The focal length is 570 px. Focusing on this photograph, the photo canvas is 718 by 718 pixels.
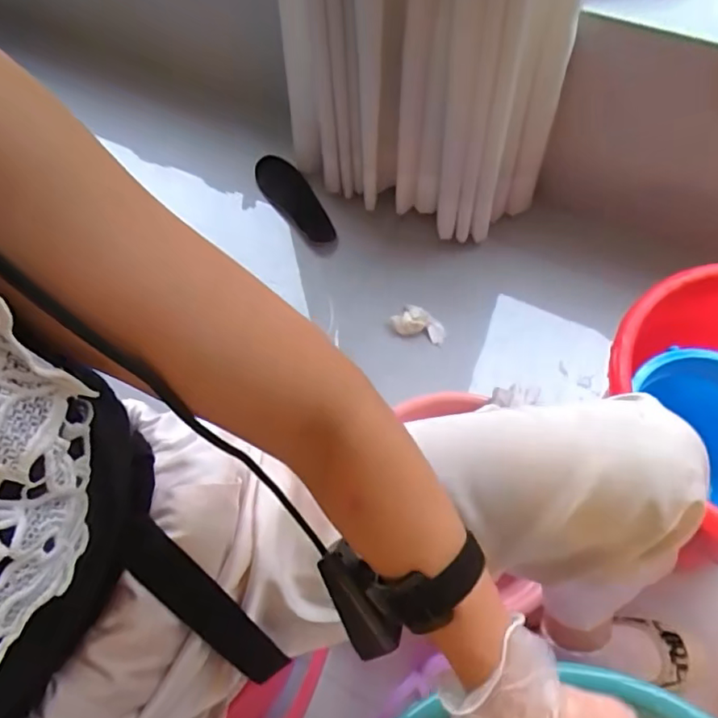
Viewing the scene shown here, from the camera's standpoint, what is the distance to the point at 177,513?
0.390m

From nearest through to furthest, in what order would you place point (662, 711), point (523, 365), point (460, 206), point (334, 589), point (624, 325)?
point (334, 589) → point (662, 711) → point (624, 325) → point (523, 365) → point (460, 206)

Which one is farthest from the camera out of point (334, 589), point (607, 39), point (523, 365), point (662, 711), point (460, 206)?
point (460, 206)

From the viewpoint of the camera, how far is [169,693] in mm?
396

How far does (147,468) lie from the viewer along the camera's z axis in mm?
410

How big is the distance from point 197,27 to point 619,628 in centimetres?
122.4

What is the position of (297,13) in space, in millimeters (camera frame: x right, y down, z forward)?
(-99, -557, 920)

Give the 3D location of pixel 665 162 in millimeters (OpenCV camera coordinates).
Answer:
(524, -336, 978)

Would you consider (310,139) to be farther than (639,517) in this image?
Yes

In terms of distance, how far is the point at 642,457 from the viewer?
40.9cm

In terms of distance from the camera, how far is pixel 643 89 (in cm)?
85.7

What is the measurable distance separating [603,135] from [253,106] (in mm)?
651

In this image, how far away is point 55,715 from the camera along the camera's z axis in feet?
1.119

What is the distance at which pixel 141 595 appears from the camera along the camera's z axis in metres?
0.365

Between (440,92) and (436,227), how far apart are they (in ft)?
0.919

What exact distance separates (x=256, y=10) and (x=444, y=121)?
1.271ft

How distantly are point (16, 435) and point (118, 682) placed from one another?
242 mm

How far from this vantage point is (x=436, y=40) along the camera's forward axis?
2.530ft

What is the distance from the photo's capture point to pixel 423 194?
1.075 m

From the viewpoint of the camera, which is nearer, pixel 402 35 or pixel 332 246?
pixel 402 35

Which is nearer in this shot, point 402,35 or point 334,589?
point 334,589

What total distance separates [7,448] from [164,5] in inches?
46.79

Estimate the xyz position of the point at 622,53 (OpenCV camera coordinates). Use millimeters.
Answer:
(370, -429, 802)
